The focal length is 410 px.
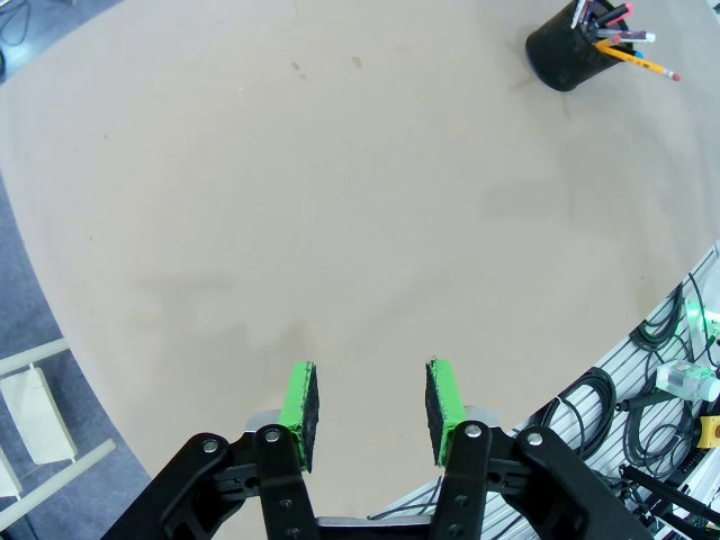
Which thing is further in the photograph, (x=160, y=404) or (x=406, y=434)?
(x=406, y=434)

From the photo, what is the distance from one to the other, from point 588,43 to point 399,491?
1.575 feet

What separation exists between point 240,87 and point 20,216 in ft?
0.840

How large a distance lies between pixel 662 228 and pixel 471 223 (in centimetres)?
29.5

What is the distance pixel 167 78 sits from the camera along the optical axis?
1.055 feet

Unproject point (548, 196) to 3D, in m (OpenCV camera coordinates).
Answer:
(0.199, -0.083, 0.394)

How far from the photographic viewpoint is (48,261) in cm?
31.0

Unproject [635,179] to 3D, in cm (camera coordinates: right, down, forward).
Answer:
(34.4, -11.9, 41.7)

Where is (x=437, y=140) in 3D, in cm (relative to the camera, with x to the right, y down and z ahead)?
(7.4, -12.9, 36.9)

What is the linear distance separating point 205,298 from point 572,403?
22.35 inches

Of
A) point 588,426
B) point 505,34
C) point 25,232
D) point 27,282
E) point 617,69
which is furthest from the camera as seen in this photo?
point 27,282

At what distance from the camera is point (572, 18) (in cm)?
29.1

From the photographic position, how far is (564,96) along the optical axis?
15.51 inches

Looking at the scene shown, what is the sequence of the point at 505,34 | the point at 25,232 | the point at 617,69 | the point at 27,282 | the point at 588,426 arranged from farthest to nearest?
the point at 27,282, the point at 588,426, the point at 617,69, the point at 505,34, the point at 25,232

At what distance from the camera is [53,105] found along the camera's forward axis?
30.0 cm

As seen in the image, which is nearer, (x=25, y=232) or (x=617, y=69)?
(x=25, y=232)

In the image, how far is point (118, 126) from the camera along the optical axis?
31.6 cm

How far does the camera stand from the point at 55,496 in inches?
39.68

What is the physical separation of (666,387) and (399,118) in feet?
2.212

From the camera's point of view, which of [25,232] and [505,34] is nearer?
[25,232]

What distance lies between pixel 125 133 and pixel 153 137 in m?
0.031

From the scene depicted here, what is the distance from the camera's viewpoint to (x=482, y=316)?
387 mm

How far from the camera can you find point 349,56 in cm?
35.0
